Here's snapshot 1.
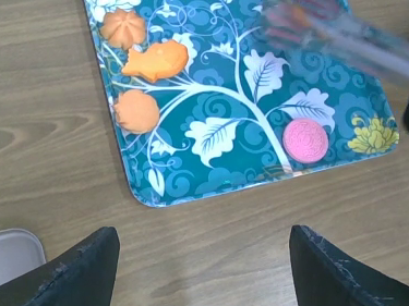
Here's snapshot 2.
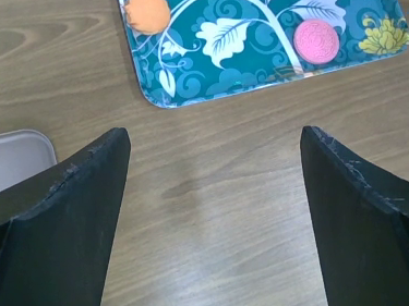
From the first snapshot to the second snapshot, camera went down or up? down
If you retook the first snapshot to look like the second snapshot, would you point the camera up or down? down
